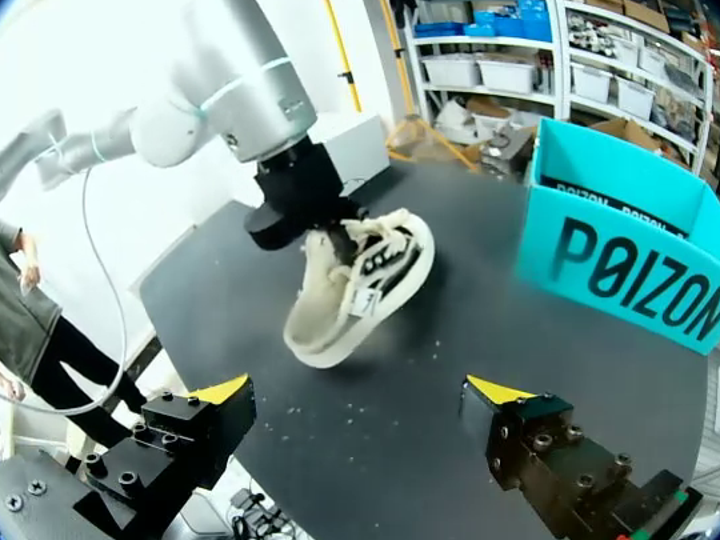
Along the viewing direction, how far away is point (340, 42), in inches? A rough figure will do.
Approximately 47 inches.

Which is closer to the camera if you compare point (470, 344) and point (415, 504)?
Pretty sure it's point (415, 504).

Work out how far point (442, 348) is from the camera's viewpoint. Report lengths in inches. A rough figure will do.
13 inches, roughly.

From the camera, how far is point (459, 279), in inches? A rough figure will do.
15 inches, roughly.

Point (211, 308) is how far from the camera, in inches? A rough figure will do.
Depth: 18 inches.

